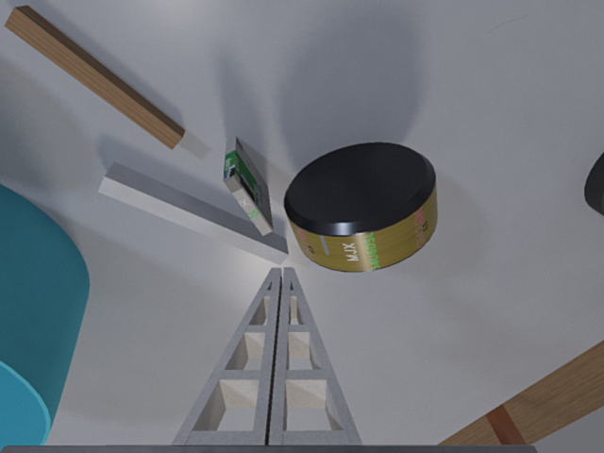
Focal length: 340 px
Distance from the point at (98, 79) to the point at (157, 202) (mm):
71 mm
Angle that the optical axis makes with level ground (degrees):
52 deg
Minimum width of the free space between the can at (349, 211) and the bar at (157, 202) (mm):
31 mm
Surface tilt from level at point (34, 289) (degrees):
83 deg
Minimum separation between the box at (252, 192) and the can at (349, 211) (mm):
9 mm
